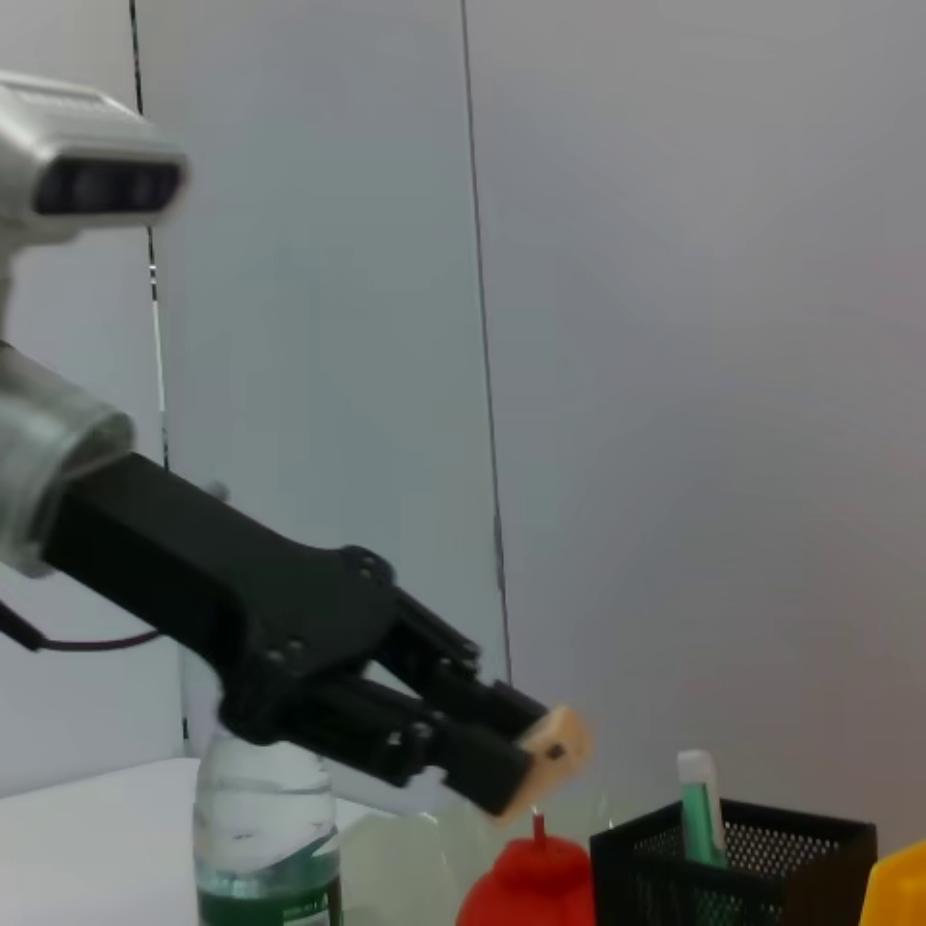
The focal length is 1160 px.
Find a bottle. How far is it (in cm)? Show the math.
Pixel: (263, 811)
Edge pixels: (193, 825), (334, 825)
Size in pixels = 334 - 193 = 141 px
Real size ≈ 5.8 cm
Distance = focal length × real size / size in pixels = 1160 × 5.8 / 141 = 47.7 cm
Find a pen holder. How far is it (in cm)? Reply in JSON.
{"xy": [817, 882], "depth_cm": 38.3}
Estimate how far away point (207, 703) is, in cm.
104.8
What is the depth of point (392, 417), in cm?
82.1
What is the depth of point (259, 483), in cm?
96.0
